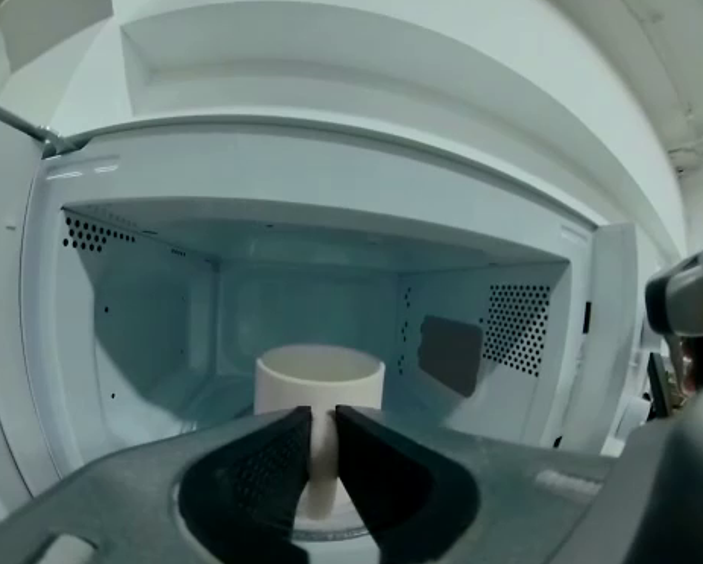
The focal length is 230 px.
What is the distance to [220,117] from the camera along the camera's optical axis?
70mm

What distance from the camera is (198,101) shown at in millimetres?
373

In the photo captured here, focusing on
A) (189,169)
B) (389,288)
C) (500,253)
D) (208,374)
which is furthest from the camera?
(389,288)

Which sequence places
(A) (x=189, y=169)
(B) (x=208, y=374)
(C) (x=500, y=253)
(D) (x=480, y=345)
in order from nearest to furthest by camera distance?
(A) (x=189, y=169), (C) (x=500, y=253), (D) (x=480, y=345), (B) (x=208, y=374)

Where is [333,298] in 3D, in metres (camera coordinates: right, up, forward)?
(-0.029, -0.026, 0.358)

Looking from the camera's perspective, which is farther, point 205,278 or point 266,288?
point 266,288

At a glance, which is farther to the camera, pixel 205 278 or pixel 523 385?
pixel 205 278

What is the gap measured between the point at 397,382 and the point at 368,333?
9.0cm

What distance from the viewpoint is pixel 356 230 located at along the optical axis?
117 mm

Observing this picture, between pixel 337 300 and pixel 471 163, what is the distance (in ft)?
0.942

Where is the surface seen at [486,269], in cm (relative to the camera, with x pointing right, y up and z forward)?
(12.7, 1.2, 20.1)

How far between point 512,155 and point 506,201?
2.208 ft

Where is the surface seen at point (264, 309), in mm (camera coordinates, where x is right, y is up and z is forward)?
(-133, -42, 334)

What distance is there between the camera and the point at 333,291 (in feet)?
1.176

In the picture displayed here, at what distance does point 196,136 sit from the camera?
7.1 centimetres

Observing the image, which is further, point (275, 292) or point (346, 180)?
point (275, 292)

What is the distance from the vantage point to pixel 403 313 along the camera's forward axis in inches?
14.10

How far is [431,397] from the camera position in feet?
0.833

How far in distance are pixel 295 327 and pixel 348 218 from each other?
0.278 m

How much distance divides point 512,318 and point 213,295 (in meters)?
0.361

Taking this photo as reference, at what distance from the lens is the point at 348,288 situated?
364 millimetres

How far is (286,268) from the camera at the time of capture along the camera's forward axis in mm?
342

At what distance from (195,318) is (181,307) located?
1.68 inches
